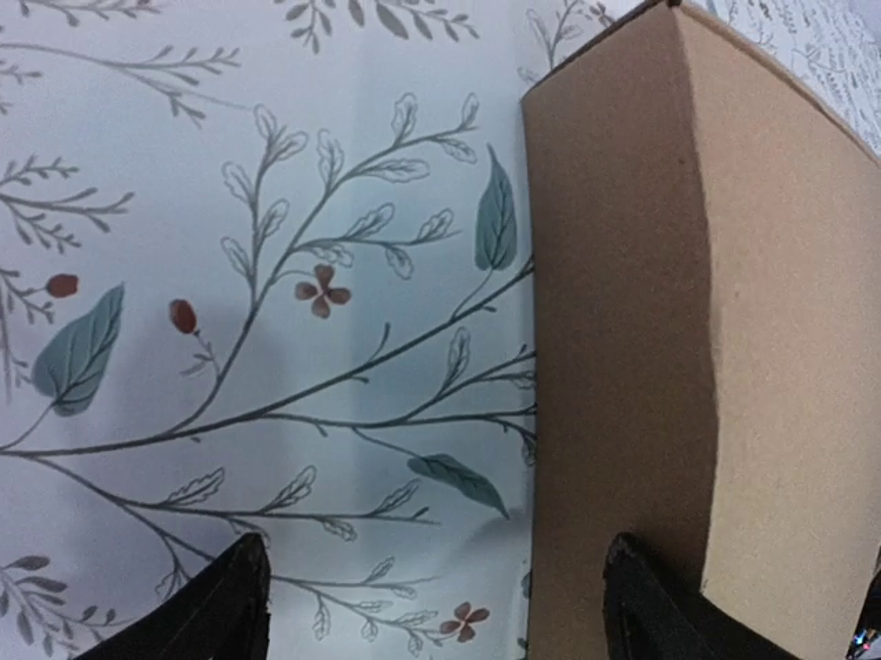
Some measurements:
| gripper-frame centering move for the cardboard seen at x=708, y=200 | 5.1 centimeters right / 7.6 centimeters up. |
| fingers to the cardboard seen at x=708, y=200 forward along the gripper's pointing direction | 1.7 centimeters. |
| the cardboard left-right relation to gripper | Right. |
